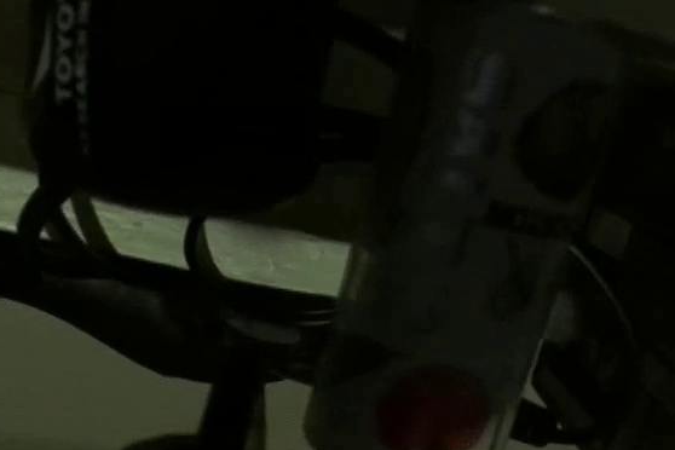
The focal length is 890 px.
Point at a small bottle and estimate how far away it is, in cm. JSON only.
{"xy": [503, 104], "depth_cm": 14.7}
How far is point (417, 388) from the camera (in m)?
0.156
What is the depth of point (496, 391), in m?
0.159
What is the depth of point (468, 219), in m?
0.150
